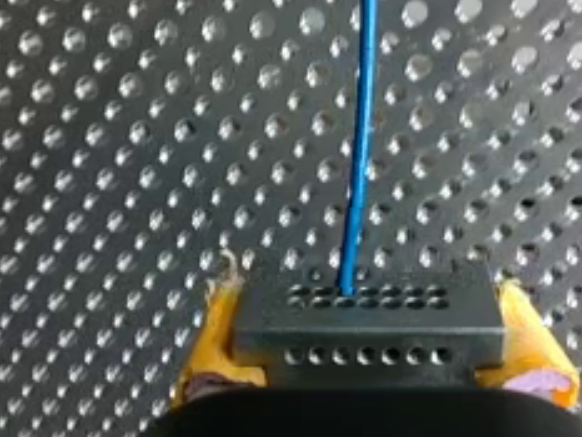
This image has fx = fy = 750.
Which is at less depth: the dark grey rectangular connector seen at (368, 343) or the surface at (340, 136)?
That would be the dark grey rectangular connector seen at (368, 343).
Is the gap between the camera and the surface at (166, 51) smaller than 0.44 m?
yes
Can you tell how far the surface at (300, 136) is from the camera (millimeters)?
Approximately 310 mm.
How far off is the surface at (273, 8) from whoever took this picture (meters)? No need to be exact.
Somewhere near 0.29 m.
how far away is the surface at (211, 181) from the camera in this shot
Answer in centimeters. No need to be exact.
Roughly 33 cm from the viewpoint.
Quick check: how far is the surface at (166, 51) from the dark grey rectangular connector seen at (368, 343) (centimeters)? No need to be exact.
The distance is about 23 cm.
